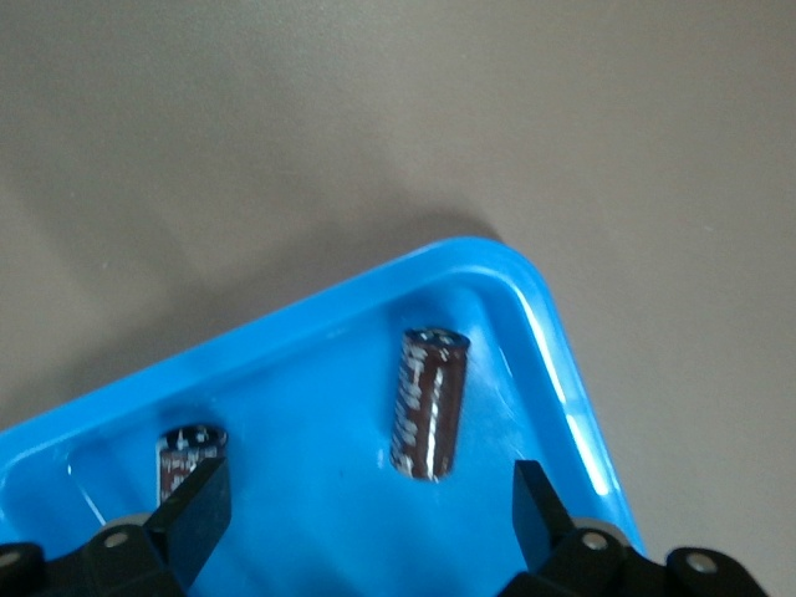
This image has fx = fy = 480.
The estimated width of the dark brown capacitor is 27 millimeters.
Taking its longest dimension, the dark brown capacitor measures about 63 millimeters.
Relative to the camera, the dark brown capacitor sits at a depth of 194 millimeters.
